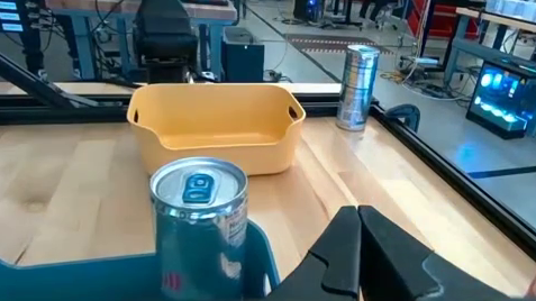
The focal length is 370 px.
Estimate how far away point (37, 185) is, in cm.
40.4
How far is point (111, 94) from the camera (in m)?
0.61
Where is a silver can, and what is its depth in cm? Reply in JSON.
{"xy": [362, 54], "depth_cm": 57.4}
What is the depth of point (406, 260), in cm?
7.3
